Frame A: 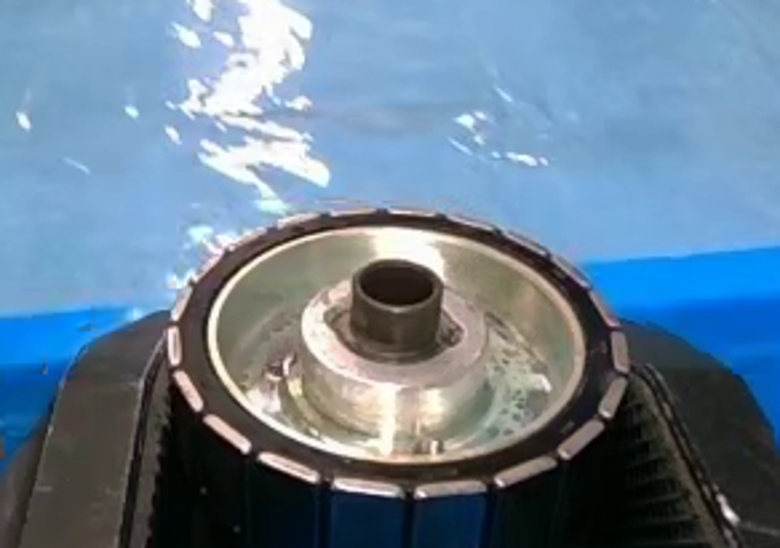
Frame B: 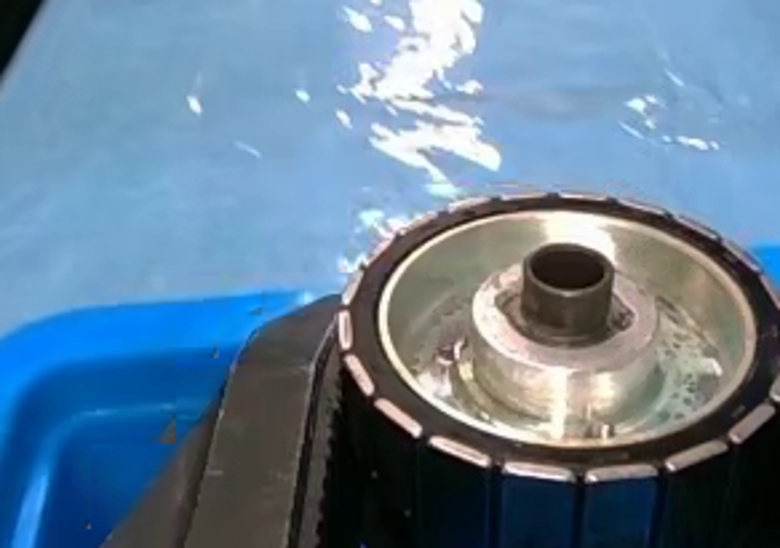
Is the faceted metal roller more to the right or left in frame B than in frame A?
right
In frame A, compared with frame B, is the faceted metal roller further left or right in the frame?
left
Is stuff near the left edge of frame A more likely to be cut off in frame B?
no
